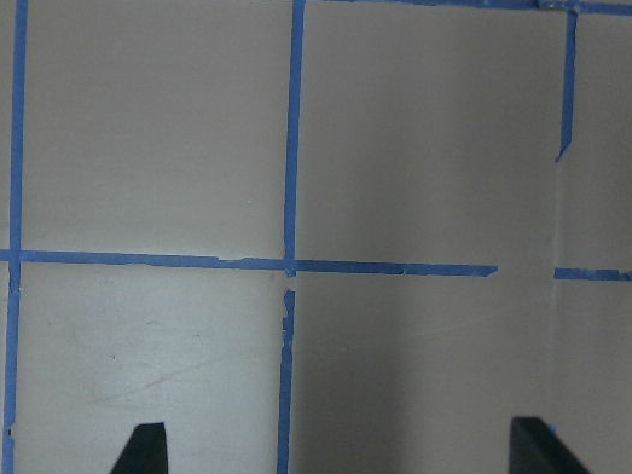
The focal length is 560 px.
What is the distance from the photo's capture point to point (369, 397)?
19.94 inches

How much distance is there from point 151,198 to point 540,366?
0.380 metres

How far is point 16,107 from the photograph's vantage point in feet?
1.567

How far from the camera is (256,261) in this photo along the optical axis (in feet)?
1.628

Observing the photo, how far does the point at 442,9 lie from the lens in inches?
19.77

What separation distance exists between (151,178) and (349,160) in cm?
17.6

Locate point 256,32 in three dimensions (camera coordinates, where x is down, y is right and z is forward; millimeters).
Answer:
(-181, -52, 491)

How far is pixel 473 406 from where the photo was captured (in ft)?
1.685

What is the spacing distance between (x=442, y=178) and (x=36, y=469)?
444 mm

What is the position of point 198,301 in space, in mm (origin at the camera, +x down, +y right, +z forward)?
(57, -104, 494)

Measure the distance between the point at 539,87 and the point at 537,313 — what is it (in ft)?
0.667

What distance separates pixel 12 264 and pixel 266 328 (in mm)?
230

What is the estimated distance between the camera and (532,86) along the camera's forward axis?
510 millimetres

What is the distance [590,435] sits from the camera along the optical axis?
0.522 metres

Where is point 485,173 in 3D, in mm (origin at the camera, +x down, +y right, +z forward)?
(-57, 151, 509)

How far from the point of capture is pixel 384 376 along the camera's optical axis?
50.7 cm

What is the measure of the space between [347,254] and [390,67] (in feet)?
0.561

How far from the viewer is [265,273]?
49.7cm
